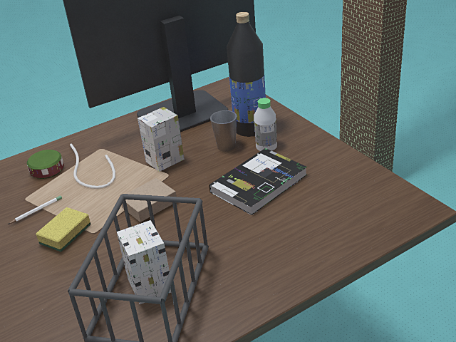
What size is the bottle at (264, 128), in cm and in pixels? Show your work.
True size ~ 12.5 cm
Edges: (263, 98), (266, 148)
Apparent size = sqrt((266 - 263)**2 + (148 - 98)**2) = 50 px
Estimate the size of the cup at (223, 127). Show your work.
True size ~ 10.0 cm
Edges: (223, 110), (223, 150)
Apparent size = 150 - 110 = 40 px
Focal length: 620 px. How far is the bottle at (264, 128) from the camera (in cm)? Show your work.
Depth = focal length * true size / apparent size = 620 * 12.5 / 50 = 155.0 cm
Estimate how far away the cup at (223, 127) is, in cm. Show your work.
Depth = focal length * true size / apparent size = 620 * 10.0 / 40 = 155.0 cm
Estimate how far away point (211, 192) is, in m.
1.408
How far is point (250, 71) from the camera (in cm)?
148.7
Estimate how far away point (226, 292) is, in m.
1.152
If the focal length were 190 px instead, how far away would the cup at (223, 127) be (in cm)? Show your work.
Depth = focal length * true size / apparent size = 190 * 10.0 / 40 = 47.5 cm
